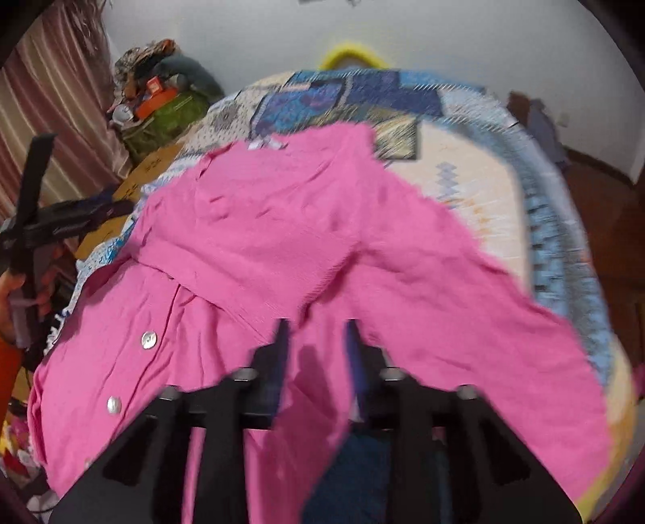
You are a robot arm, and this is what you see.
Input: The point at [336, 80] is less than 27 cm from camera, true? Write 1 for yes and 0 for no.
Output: 0
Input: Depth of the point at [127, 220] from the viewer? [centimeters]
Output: 44.0 cm
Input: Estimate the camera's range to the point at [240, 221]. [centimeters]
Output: 19.1 cm
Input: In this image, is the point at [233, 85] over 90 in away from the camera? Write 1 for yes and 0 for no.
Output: 0
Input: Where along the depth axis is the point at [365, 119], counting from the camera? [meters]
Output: 0.251 m
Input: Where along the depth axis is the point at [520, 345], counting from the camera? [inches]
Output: 4.1 in
